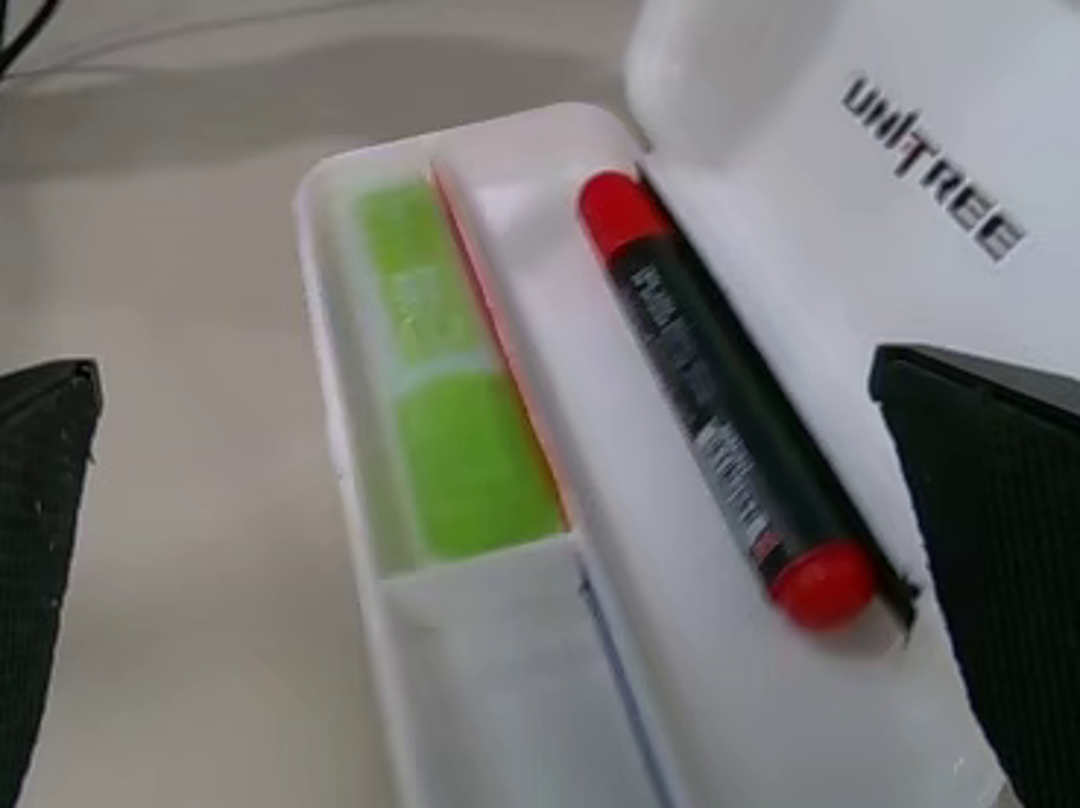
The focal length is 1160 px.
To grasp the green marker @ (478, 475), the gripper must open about 3 centimetres.
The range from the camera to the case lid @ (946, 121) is 20 centimetres.
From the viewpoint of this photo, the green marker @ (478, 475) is 21 centimetres away.
